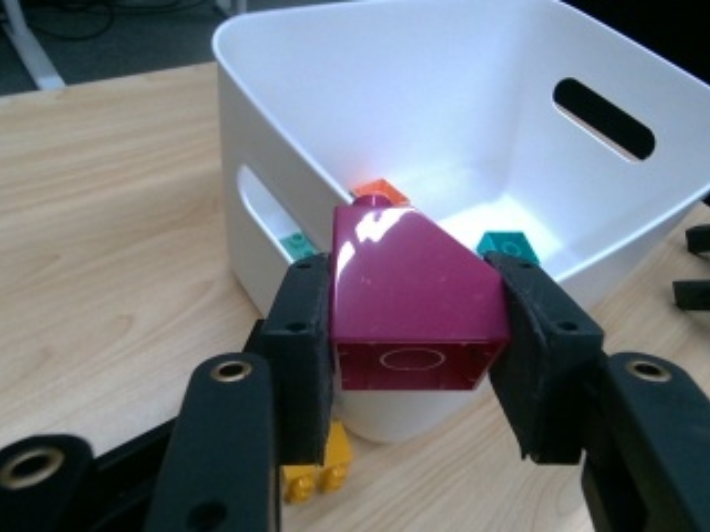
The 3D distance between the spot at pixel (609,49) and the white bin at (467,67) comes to 4 inches.
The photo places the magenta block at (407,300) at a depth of 4 inches.
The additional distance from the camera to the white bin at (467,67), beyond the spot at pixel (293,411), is 10 inches.
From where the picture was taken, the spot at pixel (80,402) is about 9 inches away.
